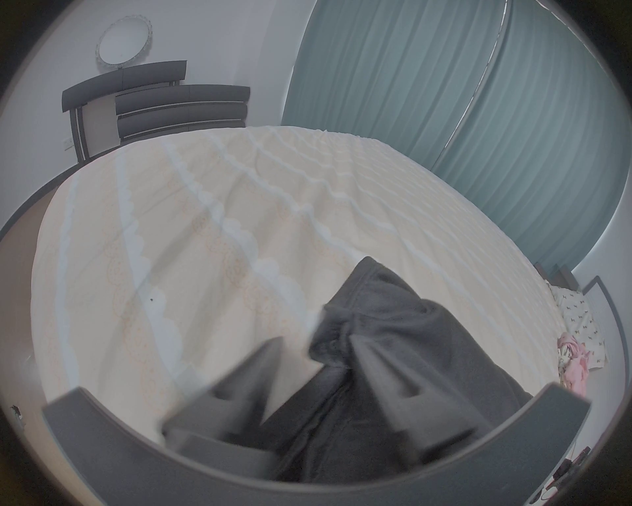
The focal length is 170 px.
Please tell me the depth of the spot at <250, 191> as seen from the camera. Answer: Roughly 0.180 metres.
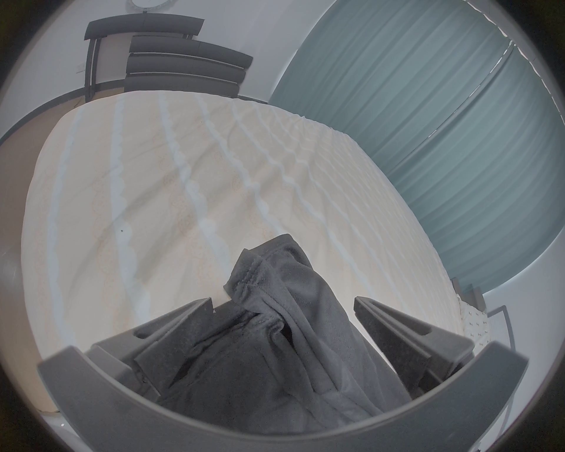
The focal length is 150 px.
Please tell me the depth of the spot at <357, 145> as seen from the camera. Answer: Roughly 0.956 metres.
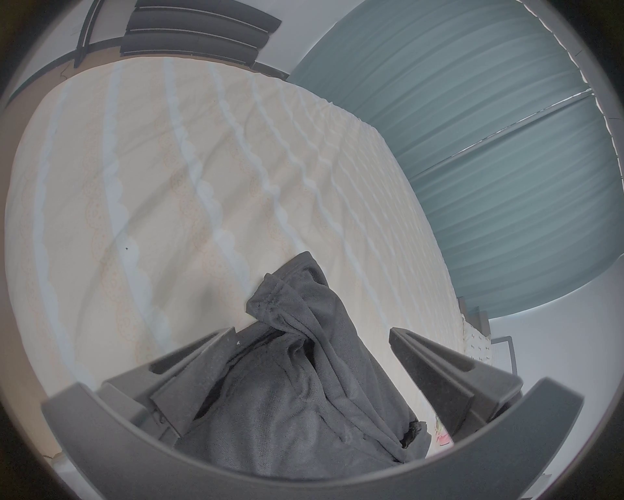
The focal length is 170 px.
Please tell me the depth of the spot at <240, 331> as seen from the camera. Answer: Roughly 0.120 metres.
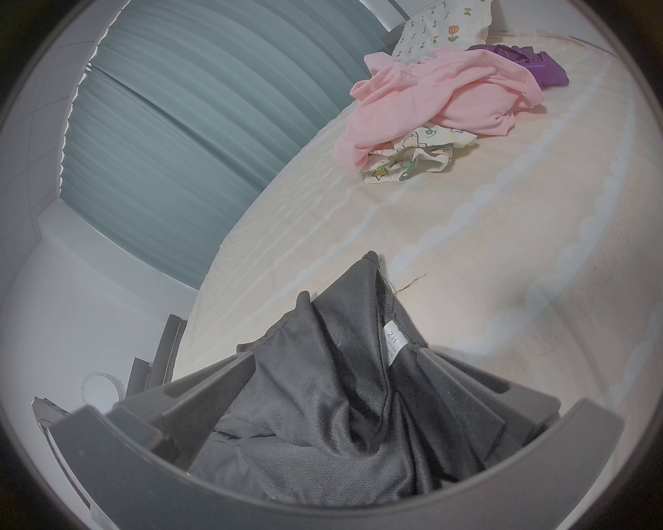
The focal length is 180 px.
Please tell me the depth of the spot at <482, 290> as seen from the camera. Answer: Roughly 0.086 metres.
